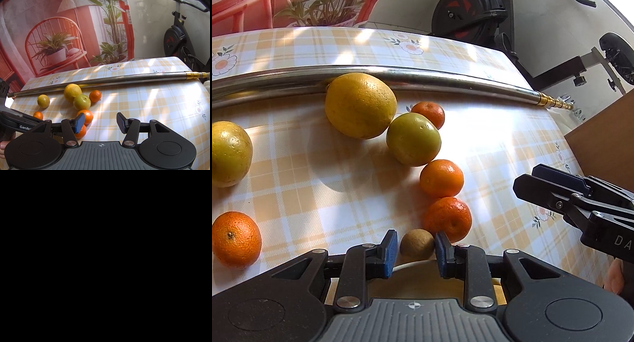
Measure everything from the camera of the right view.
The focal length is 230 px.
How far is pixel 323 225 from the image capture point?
0.153 meters

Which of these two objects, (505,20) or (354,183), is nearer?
(354,183)

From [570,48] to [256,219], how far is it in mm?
1361

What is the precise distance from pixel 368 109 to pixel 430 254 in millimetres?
114

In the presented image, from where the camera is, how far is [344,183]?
0.573 ft

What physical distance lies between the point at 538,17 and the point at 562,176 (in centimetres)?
126.0

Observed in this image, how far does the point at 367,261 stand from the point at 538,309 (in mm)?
73

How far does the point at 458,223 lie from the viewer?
17.2 cm

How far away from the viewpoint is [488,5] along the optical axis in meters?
0.851

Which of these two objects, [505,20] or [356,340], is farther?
[505,20]

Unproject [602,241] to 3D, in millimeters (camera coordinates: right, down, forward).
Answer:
(103, 38, 94)

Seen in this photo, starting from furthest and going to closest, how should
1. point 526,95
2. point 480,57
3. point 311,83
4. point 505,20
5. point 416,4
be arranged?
point 416,4 → point 505,20 → point 480,57 → point 526,95 → point 311,83

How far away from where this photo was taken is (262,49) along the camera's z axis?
0.627 feet

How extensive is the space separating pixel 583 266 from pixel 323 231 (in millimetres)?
393

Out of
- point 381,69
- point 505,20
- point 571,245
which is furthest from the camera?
point 505,20

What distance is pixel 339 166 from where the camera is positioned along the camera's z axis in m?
0.179

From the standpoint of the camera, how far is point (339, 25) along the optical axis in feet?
2.158

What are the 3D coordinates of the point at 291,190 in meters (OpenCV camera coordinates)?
(-0.100, 0.014, 0.151)

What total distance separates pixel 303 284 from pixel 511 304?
0.067m

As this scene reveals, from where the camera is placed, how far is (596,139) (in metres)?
0.422

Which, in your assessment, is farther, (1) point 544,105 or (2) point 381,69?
(1) point 544,105

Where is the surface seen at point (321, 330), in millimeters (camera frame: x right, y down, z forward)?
(-26, 41, 43)

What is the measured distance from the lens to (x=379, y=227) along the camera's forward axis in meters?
0.173
